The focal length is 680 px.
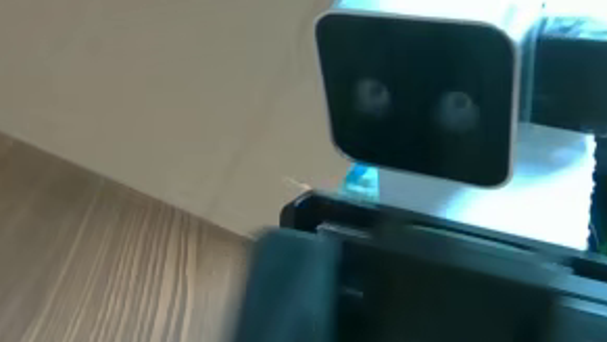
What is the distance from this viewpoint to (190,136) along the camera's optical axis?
849mm

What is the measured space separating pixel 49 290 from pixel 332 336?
1.859 feet

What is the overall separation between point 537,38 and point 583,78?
1.2 centimetres

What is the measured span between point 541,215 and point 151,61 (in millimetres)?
703

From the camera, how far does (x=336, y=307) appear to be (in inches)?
6.18

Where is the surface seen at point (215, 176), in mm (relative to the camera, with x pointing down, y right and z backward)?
(7, -116, -877)

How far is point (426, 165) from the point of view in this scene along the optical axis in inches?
6.02

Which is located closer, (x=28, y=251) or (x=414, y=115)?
(x=414, y=115)

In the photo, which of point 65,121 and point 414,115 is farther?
point 65,121

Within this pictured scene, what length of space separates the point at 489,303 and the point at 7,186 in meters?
0.72

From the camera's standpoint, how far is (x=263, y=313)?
144mm

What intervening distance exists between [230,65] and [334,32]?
2.229ft

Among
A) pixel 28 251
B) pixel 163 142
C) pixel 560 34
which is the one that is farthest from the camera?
pixel 163 142

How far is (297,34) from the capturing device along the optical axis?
2.602 feet

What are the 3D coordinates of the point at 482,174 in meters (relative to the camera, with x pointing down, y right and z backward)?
(0.001, 0.038, -0.148)

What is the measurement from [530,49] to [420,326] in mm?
62

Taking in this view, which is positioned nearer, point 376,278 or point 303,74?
point 376,278

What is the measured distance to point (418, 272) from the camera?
0.15 metres

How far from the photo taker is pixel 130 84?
0.82m

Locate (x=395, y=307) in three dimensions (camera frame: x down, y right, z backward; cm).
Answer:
(3.0, 2.0, -15.1)

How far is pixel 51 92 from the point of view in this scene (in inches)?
32.17

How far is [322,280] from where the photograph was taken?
152 mm

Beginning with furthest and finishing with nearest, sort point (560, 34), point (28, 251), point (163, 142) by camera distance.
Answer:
point (163, 142) → point (28, 251) → point (560, 34)
